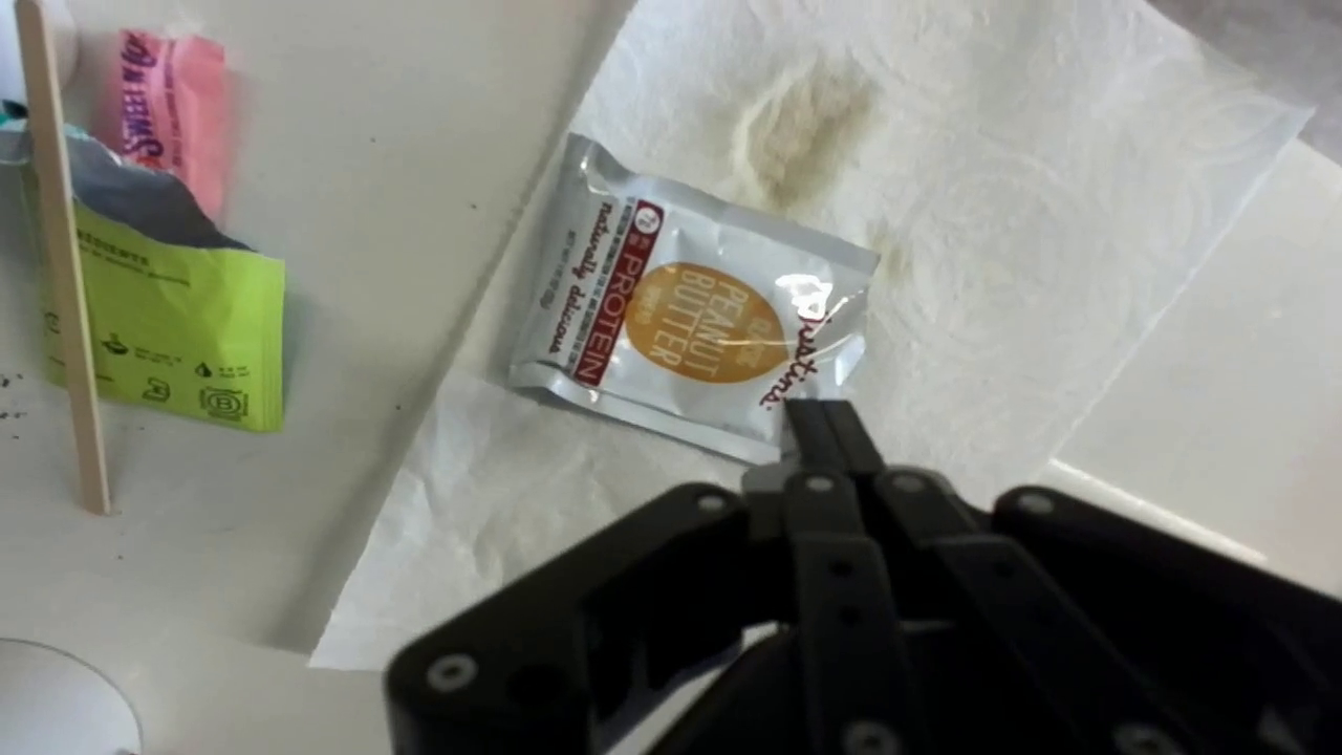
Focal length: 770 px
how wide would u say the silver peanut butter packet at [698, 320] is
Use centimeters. about 7cm
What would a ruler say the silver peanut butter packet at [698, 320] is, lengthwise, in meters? about 0.10m
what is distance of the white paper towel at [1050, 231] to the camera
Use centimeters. about 23cm
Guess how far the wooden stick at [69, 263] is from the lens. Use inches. about 7in
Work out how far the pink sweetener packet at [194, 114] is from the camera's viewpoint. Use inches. about 8in
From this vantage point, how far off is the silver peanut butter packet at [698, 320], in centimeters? about 21cm
